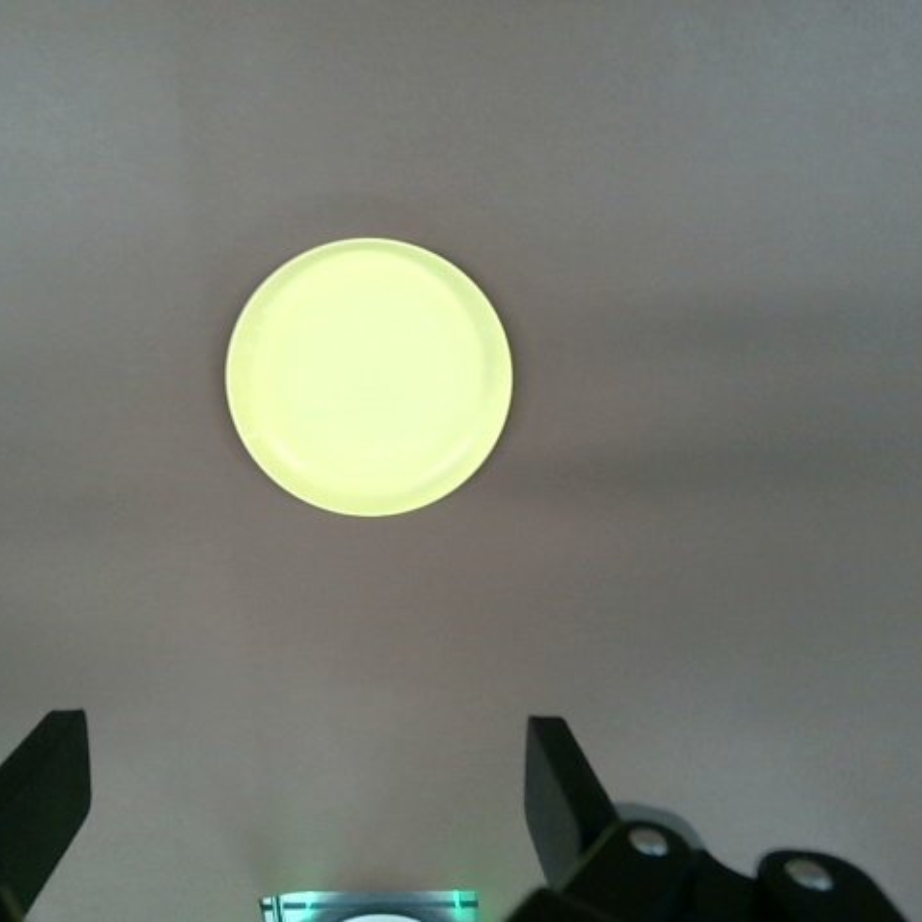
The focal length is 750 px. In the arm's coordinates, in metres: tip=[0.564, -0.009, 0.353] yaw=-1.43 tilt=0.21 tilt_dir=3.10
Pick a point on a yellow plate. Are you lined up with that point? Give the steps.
Yellow plate: pixel (369, 365)
Spot straight below the gripper: (362, 384)
Gap right in the image ≈ 0.006 m
Gap up in the image ≈ 0.012 m
Image right, in the arm's axes = (cos(yaw), sin(yaw)) = (cos(-1.43), sin(-1.43)) = (0.140, -0.990)
Image up, in the arm's axes = (-sin(yaw), cos(yaw)) = (0.990, 0.140)
Move = gap right × image right + gap up × image up = 0.006 × (0.140, -0.990) + 0.012 × (0.990, 0.140) = (0.013, -0.004) m
Goal = tip + move = (0.564, -0.009) + (0.013, -0.004) = (0.577, -0.013) m
Length of the move = √(0.013² + (-0.004)²) = 0.014 m
Lined up (within 0.02 m)? 0.014 < 0.02, so yes
